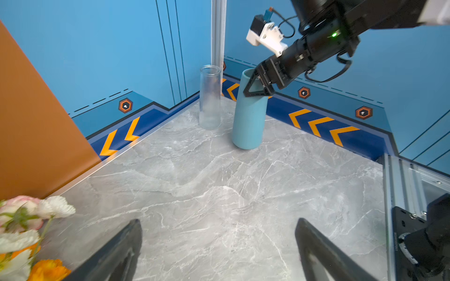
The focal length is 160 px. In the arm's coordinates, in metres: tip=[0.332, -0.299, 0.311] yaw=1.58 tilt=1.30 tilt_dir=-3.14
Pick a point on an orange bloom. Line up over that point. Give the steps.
Orange bloom: at (49, 270)
Where the gripper would land: below the picture
Offset right in the picture ≈ -0.296 m
Offset up in the picture ≈ 0.027 m
Picture right, in the arm's axes = (cos(yaw), sin(yaw)) = (cos(1.58), sin(1.58)) = (-0.009, 1.000)
Picture up, in the arm's axes = (-sin(yaw), cos(yaw)) = (-1.000, -0.009)
Move = offset right · picture right + offset up · picture up = -0.296 · (-0.009, 1.000) + 0.027 · (-1.000, -0.009) = (-0.024, -0.296) m
Goal = tip + move = (0.332, -0.299) + (-0.024, -0.296) = (0.308, -0.595) m
Length of the move = √((-0.024)² + (-0.296)²) = 0.297 m
Lined up already (within 0.02 m)? 0.297 ≥ 0.02, so no
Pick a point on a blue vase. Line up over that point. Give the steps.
Blue vase: at (249, 121)
Where the gripper would land: below the picture
Offset right in the picture ≈ 0.095 m
Offset up in the picture ≈ 0.323 m
Picture right, in the arm's axes = (cos(yaw), sin(yaw)) = (cos(1.58), sin(1.58)) = (-0.009, 1.000)
Picture up, in the arm's axes = (-sin(yaw), cos(yaw)) = (-1.000, -0.009)
Move = offset right · picture right + offset up · picture up = 0.095 · (-0.009, 1.000) + 0.323 · (-1.000, -0.009) = (-0.324, 0.092) m
Goal = tip + move = (0.332, -0.299) + (-0.324, 0.092) = (0.008, -0.207) m
Length of the move = √((-0.324)² + 0.092²) = 0.337 m
Lined up already (within 0.02 m)? 0.337 ≥ 0.02, so no
